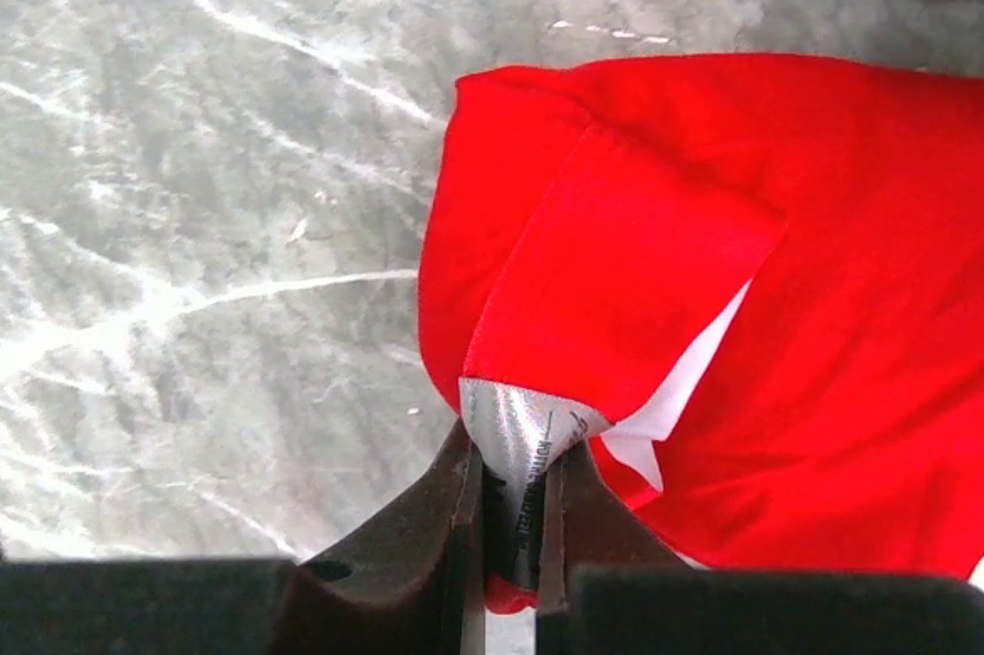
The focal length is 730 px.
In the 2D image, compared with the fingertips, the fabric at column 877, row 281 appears higher.
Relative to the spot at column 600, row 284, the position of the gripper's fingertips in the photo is lower.
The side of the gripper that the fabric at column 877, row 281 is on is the right.
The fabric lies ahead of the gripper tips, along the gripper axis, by 13 mm.
